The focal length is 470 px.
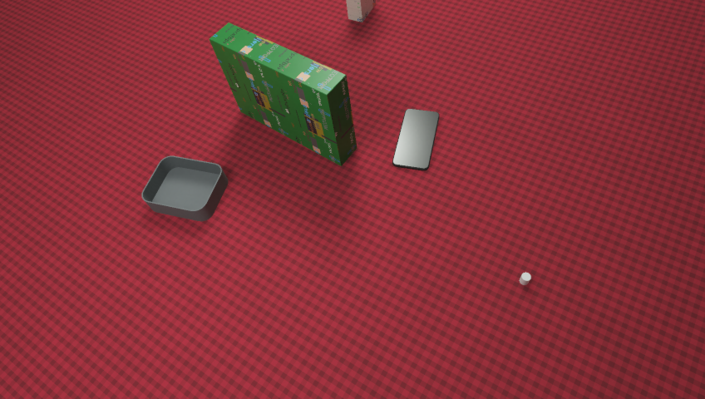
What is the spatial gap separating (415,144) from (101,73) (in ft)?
2.786

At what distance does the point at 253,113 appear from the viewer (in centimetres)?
107.1

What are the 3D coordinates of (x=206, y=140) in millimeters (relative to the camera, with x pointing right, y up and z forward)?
(-331, 133, 1075)

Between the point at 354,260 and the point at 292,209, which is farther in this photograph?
the point at 292,209

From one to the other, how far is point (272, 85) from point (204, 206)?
0.272m

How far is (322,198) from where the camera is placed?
37.88 inches

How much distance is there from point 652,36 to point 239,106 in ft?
3.203

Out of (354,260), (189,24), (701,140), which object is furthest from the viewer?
(189,24)

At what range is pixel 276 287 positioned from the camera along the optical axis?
87.0 centimetres

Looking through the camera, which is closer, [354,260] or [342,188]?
[354,260]

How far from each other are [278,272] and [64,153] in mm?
621

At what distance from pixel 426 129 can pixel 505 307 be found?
41.0cm

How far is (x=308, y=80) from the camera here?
2.770 feet

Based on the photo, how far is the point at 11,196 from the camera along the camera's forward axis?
1.046m

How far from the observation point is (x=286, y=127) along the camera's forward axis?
3.352 feet

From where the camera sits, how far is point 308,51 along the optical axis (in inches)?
47.21

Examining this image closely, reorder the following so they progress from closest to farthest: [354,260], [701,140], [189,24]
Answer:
1. [354,260]
2. [701,140]
3. [189,24]

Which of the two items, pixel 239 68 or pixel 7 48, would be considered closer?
pixel 239 68

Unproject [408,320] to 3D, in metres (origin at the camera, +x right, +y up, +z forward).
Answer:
(0.096, -0.208, 0.813)

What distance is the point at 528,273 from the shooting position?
0.814 meters

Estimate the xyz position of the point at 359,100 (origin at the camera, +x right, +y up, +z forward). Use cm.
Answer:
(1.6, 22.7, 109.3)

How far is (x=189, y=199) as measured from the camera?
3.246 ft

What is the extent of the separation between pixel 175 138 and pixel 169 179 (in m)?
0.117
